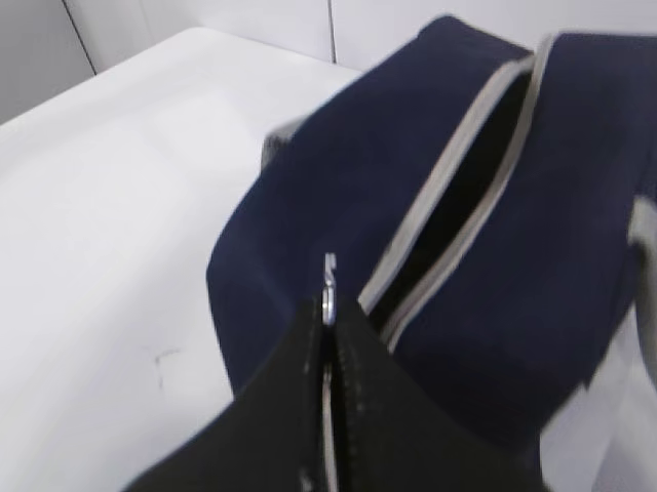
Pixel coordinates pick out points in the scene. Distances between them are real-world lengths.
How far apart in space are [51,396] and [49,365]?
27 millimetres

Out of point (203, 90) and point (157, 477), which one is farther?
point (203, 90)

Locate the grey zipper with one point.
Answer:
(451, 186)

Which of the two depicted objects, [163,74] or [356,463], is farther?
[163,74]

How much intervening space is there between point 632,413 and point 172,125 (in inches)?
20.99

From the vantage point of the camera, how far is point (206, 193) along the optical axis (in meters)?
0.504

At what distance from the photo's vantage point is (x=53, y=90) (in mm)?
1058

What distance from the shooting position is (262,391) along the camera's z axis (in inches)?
3.14

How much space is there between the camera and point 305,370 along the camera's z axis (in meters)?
0.086

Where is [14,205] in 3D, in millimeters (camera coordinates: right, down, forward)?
(-326, -23, 524)

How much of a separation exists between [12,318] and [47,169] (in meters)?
0.213

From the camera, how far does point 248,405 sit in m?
0.076

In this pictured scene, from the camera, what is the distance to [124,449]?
0.328 metres

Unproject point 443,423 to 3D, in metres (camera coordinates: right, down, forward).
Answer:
(0.016, 0.027, 0.070)

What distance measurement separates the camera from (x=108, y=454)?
32.7 cm

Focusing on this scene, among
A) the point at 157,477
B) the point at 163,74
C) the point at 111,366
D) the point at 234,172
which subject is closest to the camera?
the point at 157,477

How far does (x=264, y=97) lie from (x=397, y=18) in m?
0.185

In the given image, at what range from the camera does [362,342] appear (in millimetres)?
95
